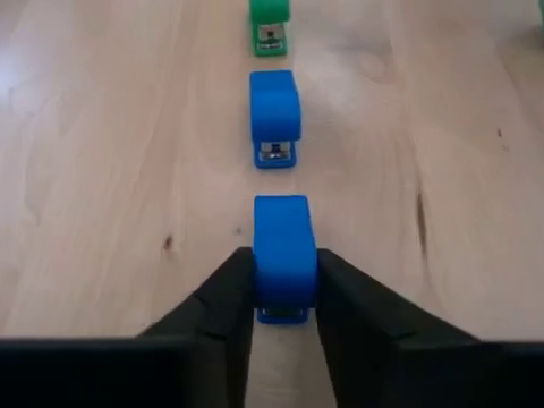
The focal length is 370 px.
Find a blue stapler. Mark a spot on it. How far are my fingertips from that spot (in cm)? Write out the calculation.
Where the fingertips would meet: pixel (287, 266), depth ≈ 10.9 cm
Blue stapler: pixel (272, 86), depth ≈ 13.2 cm
Forward = object depth − fingertip depth = 13.2 − 10.9 = 2.3 cm
Right of the fingertips ≈ -0.3 cm
Down from the fingertips ≈ -6.1 cm
Distance = √(forward² + right² + down²) = √(2.3² + (-0.3)² + (-6.1)²) = 6.5 cm
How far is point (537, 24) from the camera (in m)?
0.172
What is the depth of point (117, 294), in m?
0.119
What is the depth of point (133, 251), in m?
0.126
